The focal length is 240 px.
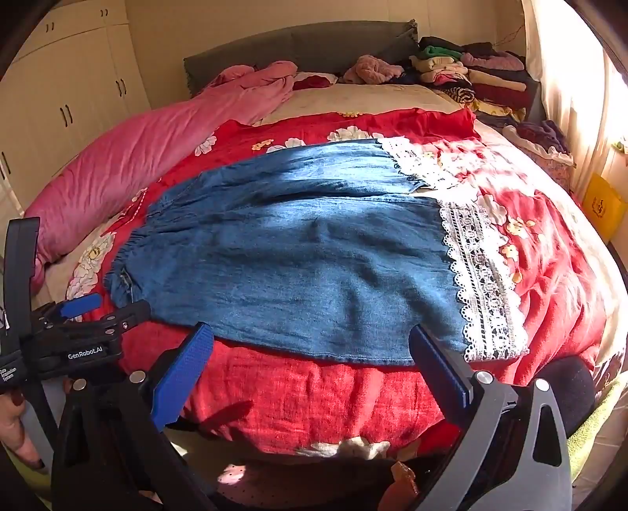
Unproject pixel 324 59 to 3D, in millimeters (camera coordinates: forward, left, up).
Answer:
(1462, -110, 1616)

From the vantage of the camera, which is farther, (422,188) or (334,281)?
(422,188)

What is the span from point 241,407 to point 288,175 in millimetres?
337

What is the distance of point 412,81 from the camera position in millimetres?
1293

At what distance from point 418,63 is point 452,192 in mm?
1799

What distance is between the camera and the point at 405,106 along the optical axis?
78.9cm

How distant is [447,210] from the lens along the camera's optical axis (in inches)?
10.34

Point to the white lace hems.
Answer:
(479,275)

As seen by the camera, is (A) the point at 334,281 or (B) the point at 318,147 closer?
(A) the point at 334,281

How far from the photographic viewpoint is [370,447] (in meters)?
0.163

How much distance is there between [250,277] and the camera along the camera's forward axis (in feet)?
0.802

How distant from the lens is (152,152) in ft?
1.654

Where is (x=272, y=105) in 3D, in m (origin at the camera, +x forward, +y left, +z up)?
(0.937, 0.179, 0.702)

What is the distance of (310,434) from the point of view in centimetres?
17.6

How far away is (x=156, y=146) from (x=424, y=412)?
2.515 feet

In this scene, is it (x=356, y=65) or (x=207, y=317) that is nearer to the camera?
(x=207, y=317)

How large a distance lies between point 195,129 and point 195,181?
0.337 metres

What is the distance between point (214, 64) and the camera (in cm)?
154.1
